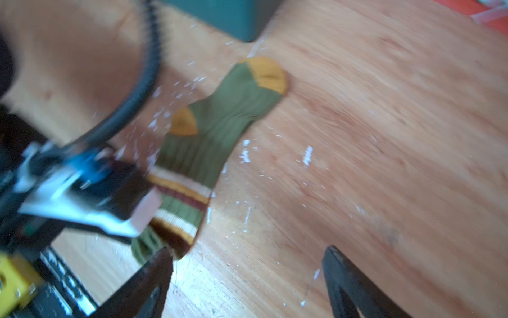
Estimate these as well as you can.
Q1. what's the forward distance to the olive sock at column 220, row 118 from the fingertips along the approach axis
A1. 7.7 inches.

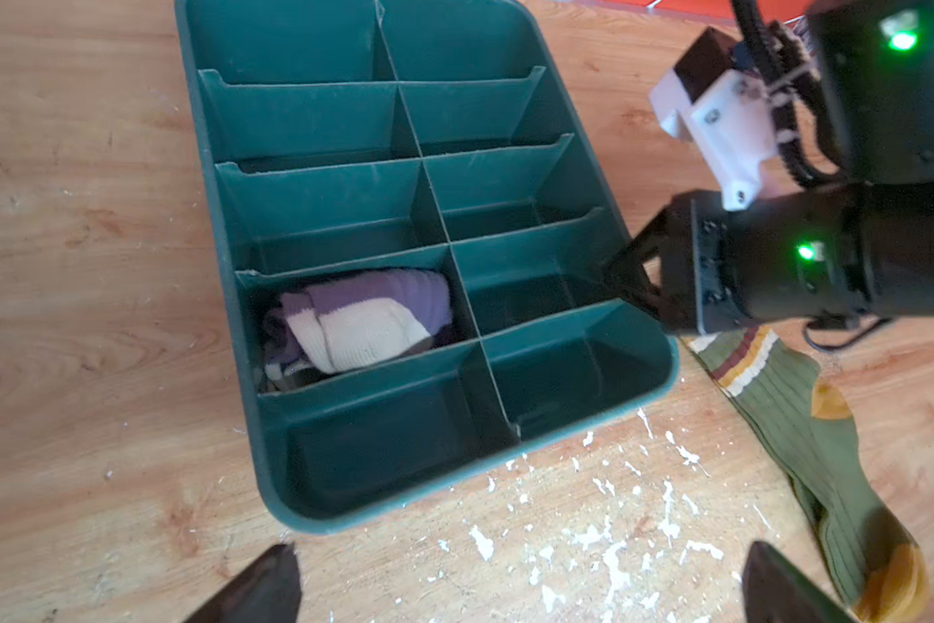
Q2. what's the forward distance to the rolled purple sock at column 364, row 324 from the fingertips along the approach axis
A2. 6.1 inches.

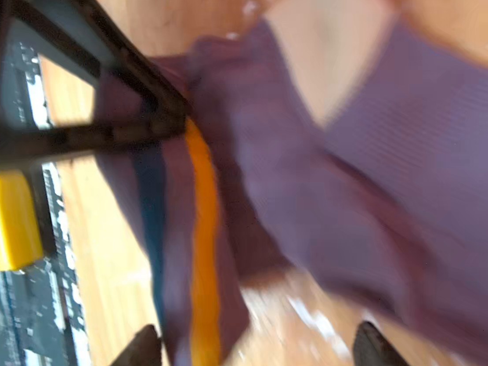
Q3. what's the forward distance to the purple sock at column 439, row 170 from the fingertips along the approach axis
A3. 1.1 inches.

